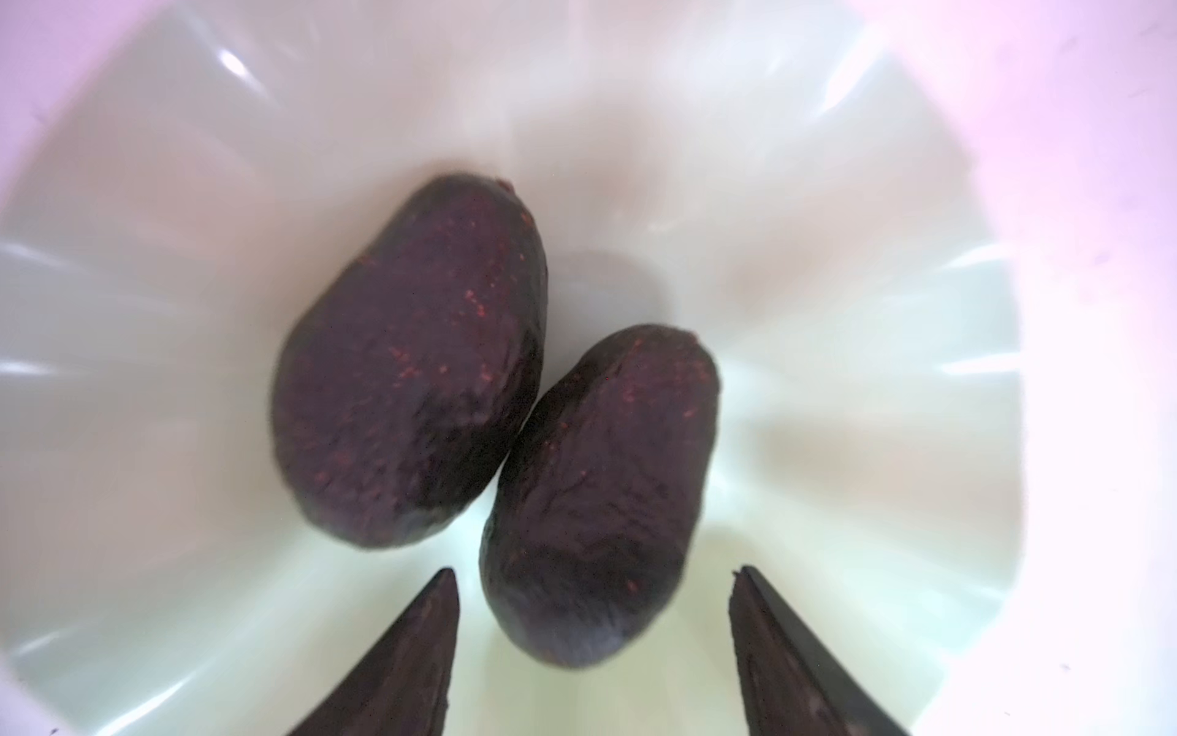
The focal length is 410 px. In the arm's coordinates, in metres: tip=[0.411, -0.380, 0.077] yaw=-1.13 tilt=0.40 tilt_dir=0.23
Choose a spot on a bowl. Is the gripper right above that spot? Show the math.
Bowl: at (160, 382)
Spot straight below the gripper: (588, 595)
Error right in the image ≈ -0.096 m
Error up in the image ≈ 0.047 m
Image right, in the arm's axes = (cos(yaw), sin(yaw)) = (cos(-1.13), sin(-1.13)) = (0.427, -0.904)
Image up, in the arm's axes = (-sin(yaw), cos(yaw)) = (0.904, 0.427)
Move = error right × image right + error up × image up = -0.096 × (0.427, -0.904) + 0.047 × (0.904, 0.427) = (0.001, 0.107) m
Goal = tip + move = (0.411, -0.380) + (0.001, 0.107) = (0.412, -0.273) m
Distance to move = √(0.001² + 0.107²) = 0.107 m
Lined up (within 0.02 m)? 0.107 ≥ 0.02, so no
